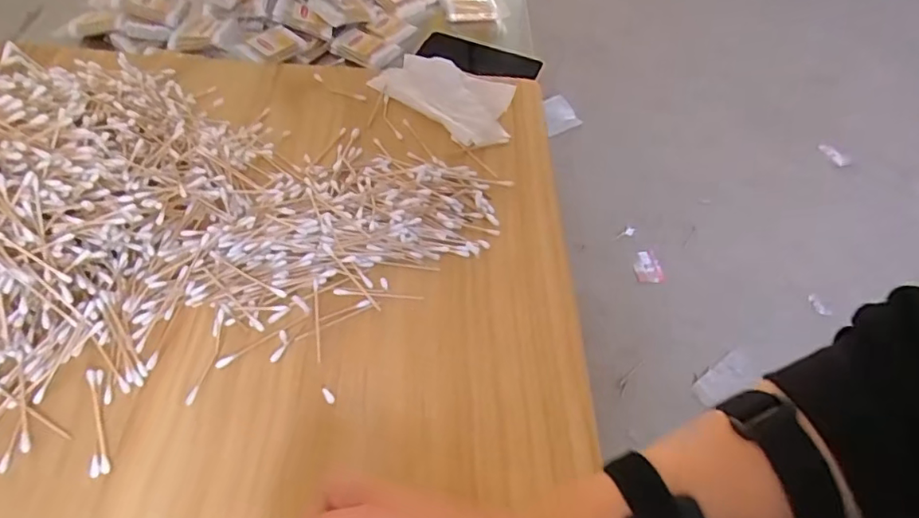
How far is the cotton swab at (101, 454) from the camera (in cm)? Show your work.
Edge pixels: (96, 370), (100, 475)
True size ≈ 6.6 cm
Apparent size = √((100 - 96)² + (475 - 370)²) = 105 px
Focal length ≈ 550 px
Depth = focal length × true size / apparent size = 550 × 6.6 / 105 = 34.6 cm
